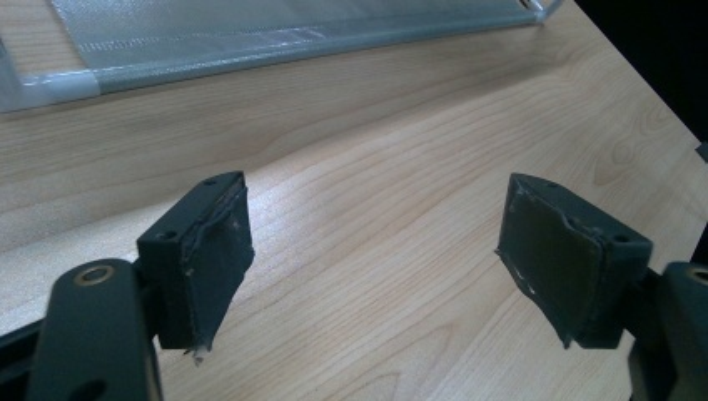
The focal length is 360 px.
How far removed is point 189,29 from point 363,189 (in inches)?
5.00

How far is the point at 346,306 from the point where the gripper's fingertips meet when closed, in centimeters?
7.7

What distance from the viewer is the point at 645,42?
506 mm

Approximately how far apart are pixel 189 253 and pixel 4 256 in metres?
0.098

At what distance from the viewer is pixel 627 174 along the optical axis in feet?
1.110

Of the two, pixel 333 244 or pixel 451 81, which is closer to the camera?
pixel 333 244

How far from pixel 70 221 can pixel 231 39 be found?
12.5 cm

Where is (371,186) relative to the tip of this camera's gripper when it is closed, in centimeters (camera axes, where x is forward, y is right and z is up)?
(9.3, 0.5, 0.3)

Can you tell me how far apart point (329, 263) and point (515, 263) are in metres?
0.091

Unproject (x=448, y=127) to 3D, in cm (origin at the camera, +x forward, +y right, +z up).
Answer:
(25.4, 6.6, 5.1)

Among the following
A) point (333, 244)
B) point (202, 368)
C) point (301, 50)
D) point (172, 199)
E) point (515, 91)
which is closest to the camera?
point (202, 368)

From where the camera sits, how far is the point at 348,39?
243mm

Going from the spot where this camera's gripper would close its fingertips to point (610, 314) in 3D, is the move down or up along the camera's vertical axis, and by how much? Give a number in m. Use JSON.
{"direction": "down", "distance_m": 0.028}

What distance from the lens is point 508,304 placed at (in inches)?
8.03

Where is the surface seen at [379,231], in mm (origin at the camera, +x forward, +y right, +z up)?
(190, 13, -16)

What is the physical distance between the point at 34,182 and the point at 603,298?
0.597 ft

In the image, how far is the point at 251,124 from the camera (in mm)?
186

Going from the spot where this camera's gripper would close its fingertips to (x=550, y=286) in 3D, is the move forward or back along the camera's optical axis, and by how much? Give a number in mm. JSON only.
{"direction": "back", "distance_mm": 23}

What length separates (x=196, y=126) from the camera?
0.172 meters

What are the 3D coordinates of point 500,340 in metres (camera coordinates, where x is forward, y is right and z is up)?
(0.191, 0.077, -0.074)

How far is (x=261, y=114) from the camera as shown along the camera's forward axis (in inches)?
7.53

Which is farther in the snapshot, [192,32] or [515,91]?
[515,91]

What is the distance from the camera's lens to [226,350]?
13.6 cm

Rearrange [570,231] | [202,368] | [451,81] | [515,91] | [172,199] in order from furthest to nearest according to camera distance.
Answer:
[515,91]
[451,81]
[172,199]
[202,368]
[570,231]

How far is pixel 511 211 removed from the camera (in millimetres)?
97

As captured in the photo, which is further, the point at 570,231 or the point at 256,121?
the point at 256,121

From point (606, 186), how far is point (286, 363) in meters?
0.309
